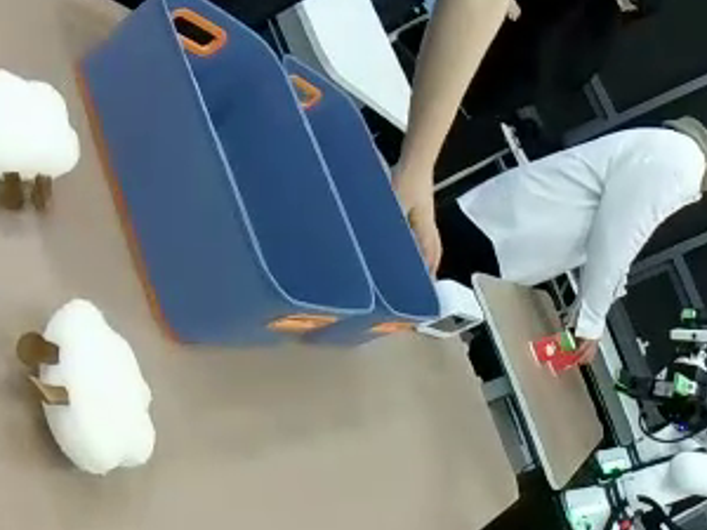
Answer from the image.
Q1. Which is further off, the point at 229,38 or the point at 439,444? Return JSON.
A1. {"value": "point at 439,444"}

Q2. Out of the point at 656,274 and the point at 425,340, which is closer in? Return JSON.
A2. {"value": "point at 425,340"}

Q3. Depth of the point at 474,474 from the viewer (mm)? Return JSON.
A3. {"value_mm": 1073}

Q4. Depth to the point at 472,385, please. Report lengths in mm. Return JSON.
A4. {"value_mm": 1218}

Q5. What's the range from the camera to the point at 83,133 (mm)? Return JSON.
A5. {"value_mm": 622}

Q6. How far from the point at 472,385 is the point at 474,474 (mm)? Return JSON.
A6. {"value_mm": 175}

